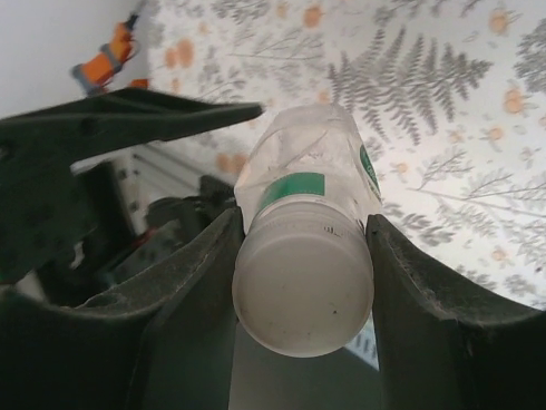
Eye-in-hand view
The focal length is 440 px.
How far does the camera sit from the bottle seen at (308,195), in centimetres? The depth is 14.0cm.
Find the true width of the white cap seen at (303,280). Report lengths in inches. Around 1.5in, I'd say.
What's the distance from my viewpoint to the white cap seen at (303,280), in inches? Somewhere near 4.8in.
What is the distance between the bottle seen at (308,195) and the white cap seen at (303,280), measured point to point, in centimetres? It comes to 2.9cm.
